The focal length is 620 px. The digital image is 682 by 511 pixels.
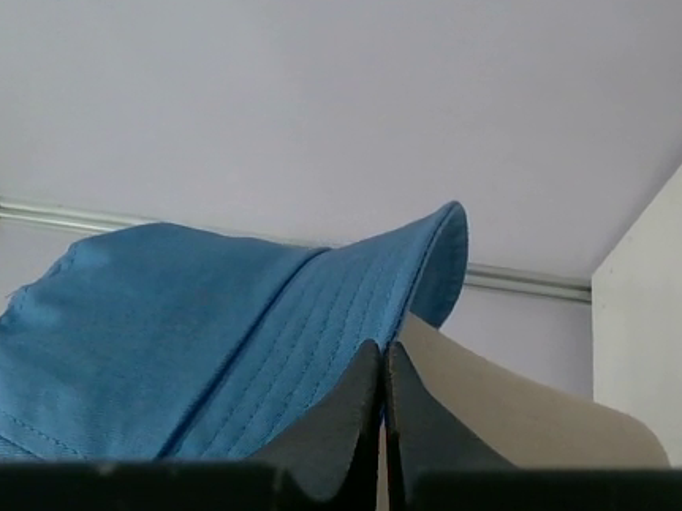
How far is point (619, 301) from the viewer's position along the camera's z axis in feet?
2.49

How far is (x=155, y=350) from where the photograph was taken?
0.624ft

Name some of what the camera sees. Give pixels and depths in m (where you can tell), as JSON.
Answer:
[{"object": "brim", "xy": [163, 344], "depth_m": 0.192}, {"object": "head form", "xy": [543, 416]}]

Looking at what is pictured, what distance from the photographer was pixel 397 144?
719 mm

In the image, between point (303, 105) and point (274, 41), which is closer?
point (274, 41)

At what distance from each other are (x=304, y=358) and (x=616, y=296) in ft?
2.29

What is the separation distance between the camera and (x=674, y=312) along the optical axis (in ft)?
1.99

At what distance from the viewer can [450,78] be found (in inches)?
24.23

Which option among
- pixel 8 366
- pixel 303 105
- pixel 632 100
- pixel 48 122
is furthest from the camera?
pixel 48 122

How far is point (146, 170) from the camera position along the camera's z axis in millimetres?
854

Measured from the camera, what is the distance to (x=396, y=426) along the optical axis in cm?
9.4

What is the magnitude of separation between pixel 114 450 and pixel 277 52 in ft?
1.73

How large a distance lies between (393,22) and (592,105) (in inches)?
8.58

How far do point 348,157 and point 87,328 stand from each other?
0.58 metres

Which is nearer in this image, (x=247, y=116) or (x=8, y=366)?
(x=8, y=366)

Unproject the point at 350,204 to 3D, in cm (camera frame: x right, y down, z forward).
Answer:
(1.4, -6.8, 84.5)

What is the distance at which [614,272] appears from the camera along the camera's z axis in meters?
0.79

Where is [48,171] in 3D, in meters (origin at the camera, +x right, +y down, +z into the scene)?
(-0.406, -0.116, 0.900)
